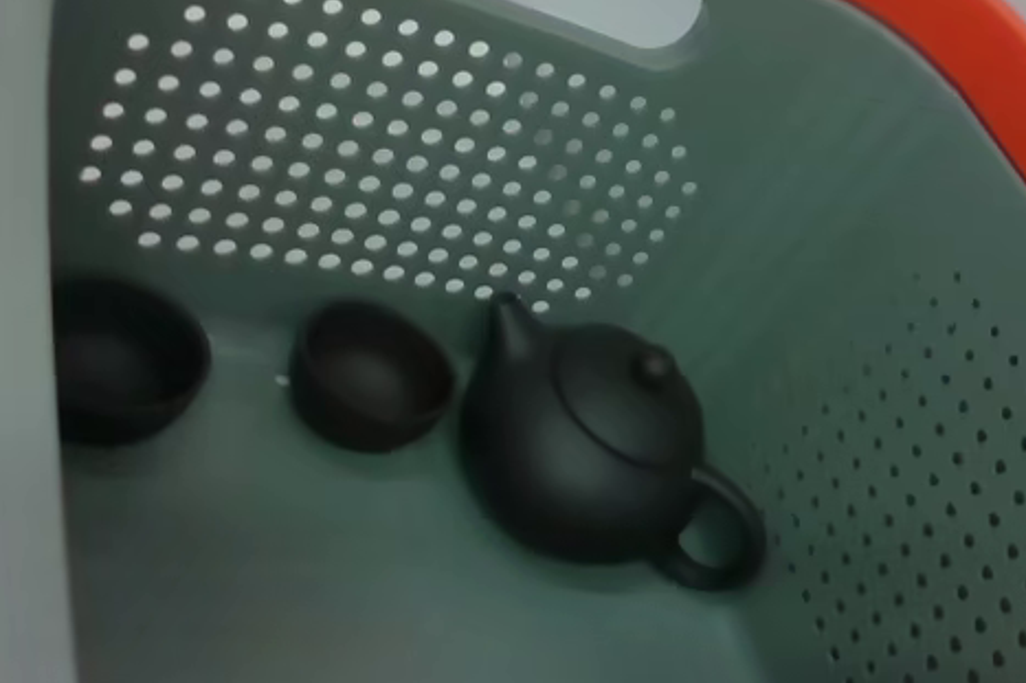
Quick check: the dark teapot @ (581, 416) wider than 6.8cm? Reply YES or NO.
YES

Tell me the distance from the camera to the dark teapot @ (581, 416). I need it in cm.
39.5cm

